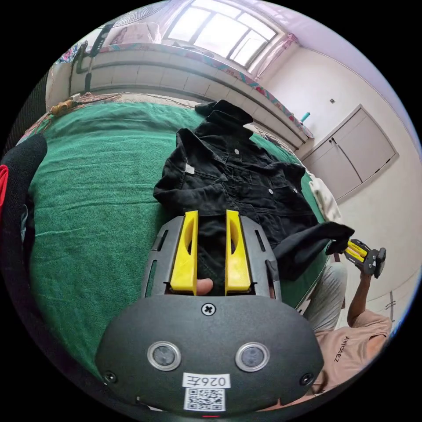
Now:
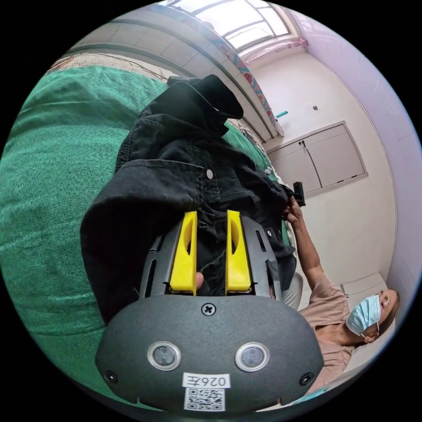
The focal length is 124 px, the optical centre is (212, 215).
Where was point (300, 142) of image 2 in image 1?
[331, 140]
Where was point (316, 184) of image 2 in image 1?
[356, 180]
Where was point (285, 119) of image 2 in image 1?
[311, 121]
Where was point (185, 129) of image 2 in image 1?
[210, 132]
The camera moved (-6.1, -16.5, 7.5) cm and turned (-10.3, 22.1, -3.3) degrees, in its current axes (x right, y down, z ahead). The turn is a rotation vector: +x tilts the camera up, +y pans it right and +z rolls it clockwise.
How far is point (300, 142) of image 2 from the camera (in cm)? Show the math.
Same point in image 1: (331, 140)
Lens distortion: too large to triangulate
Estimated depth ≈ 176.7 cm
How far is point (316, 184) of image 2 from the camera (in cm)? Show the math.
Same point in image 1: (356, 180)
Lens distortion: too large to triangulate
Estimated depth ≈ 178.5 cm
